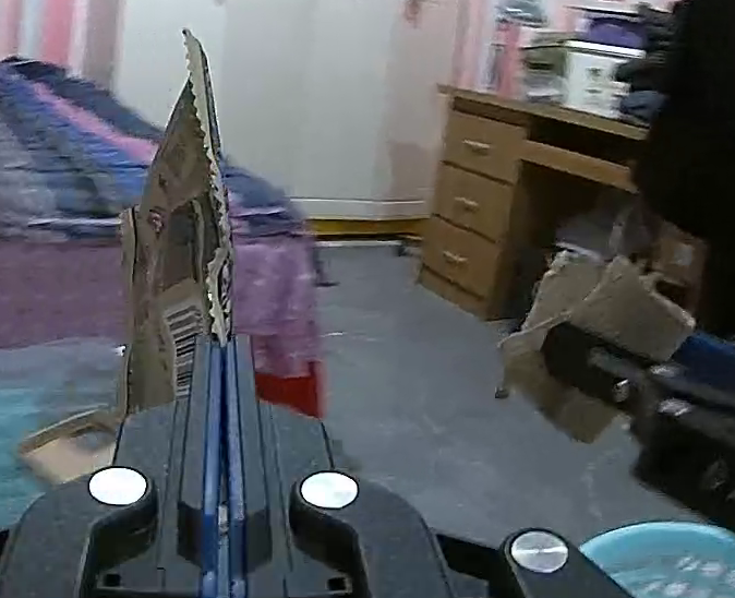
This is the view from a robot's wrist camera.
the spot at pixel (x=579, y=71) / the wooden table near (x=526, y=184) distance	48 centimeters
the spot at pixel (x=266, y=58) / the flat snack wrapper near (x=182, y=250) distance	250 centimeters
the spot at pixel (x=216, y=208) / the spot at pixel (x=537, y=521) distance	130 centimeters
